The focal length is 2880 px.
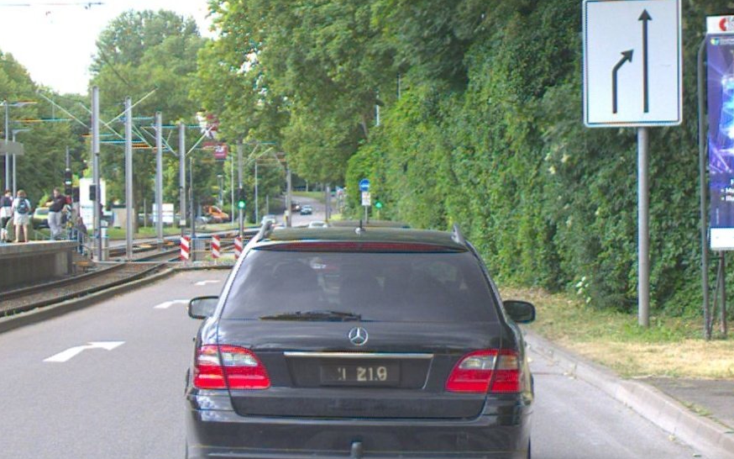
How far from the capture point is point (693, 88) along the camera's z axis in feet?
118

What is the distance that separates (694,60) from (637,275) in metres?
4.66

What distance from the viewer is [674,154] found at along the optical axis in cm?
3870

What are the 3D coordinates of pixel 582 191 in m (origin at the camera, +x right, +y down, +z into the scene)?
(3.03, -0.53, 40.74)

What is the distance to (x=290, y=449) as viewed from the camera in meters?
13.5

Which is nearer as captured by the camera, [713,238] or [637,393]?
[637,393]

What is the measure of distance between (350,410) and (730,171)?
20160 mm

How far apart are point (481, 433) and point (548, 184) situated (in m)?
35.4

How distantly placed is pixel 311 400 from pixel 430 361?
0.59 meters

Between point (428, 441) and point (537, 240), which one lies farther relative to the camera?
point (537, 240)

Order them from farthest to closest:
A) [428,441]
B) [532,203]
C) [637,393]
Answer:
[532,203]
[637,393]
[428,441]

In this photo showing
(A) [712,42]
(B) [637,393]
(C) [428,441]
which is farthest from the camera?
(A) [712,42]

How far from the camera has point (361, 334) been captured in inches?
538

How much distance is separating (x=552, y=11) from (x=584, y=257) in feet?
16.6

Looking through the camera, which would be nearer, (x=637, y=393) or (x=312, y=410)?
(x=312, y=410)

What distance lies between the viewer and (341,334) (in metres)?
13.7

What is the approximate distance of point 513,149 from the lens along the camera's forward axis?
173ft

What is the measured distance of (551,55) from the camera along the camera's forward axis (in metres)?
48.2

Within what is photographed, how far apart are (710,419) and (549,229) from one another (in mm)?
28729

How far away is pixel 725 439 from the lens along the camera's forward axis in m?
19.2

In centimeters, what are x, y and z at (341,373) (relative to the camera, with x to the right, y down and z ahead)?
(-12, 67, 1354)

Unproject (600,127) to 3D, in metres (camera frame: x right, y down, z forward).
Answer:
(3.15, -1.37, 39.19)

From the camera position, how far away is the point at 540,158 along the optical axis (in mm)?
48681
